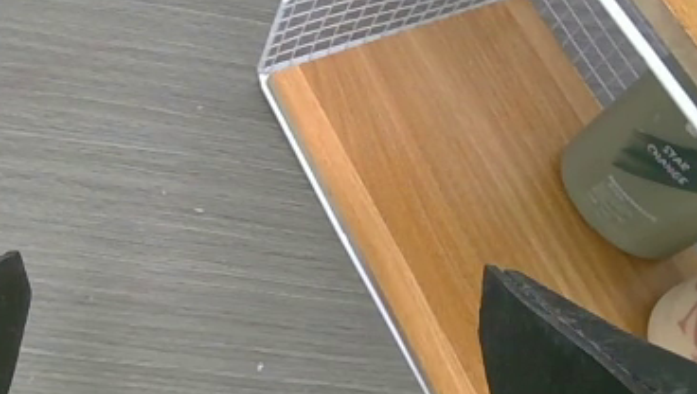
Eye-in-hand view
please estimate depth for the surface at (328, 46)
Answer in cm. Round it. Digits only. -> 49
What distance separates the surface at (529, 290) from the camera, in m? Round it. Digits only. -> 0.13
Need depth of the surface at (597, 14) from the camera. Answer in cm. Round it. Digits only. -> 52
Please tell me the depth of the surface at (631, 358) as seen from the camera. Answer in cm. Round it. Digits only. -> 10
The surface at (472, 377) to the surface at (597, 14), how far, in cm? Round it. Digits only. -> 24
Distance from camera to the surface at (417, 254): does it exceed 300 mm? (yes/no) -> yes
